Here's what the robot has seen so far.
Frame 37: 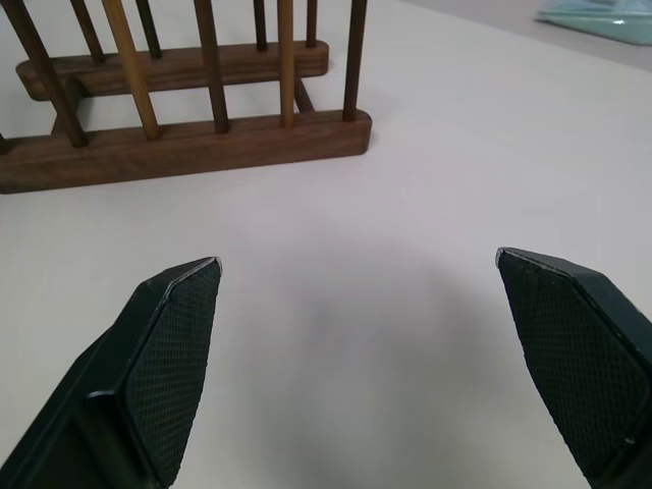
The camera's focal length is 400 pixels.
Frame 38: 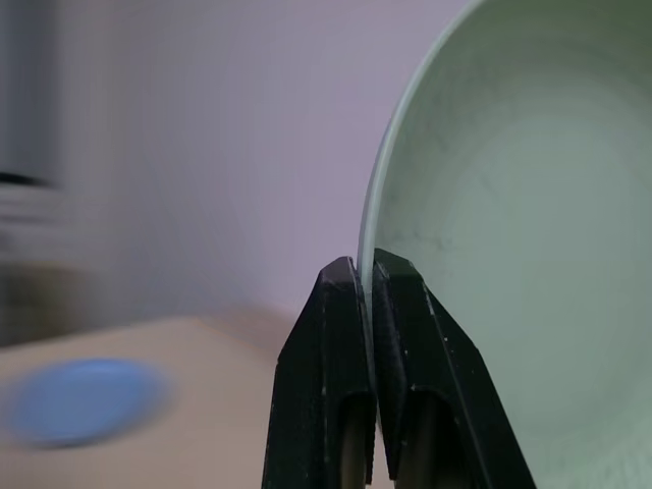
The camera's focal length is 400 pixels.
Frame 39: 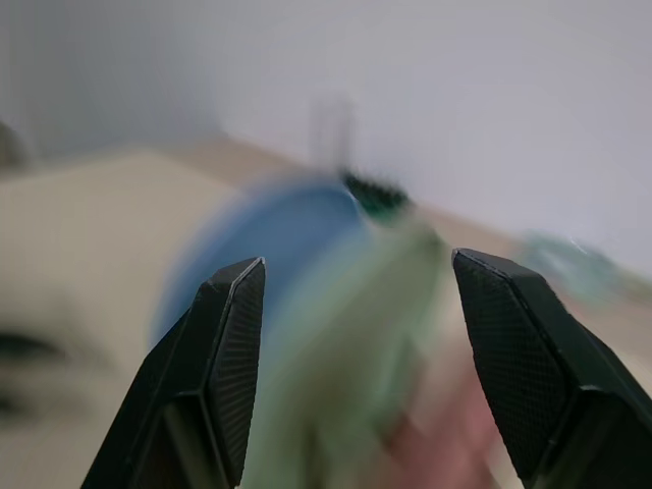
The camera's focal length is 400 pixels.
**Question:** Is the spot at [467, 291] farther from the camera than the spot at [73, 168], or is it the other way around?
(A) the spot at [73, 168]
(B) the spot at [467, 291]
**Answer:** A

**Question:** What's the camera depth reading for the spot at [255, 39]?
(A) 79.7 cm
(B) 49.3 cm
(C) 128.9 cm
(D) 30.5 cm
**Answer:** A

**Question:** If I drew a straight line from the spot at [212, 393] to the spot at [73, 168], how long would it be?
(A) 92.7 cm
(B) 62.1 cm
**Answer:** A

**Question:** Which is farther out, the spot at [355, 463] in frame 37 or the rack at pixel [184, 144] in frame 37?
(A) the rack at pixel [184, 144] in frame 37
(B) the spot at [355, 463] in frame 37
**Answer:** A

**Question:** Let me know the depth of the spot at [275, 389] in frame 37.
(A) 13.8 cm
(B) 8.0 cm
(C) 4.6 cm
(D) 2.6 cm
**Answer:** A

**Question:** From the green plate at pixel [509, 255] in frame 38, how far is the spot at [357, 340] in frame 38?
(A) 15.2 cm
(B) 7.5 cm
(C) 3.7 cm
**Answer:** B

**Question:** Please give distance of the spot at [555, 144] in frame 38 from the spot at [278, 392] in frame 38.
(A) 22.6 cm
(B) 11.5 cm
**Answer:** B

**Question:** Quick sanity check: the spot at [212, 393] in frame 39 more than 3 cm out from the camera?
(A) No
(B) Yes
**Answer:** B

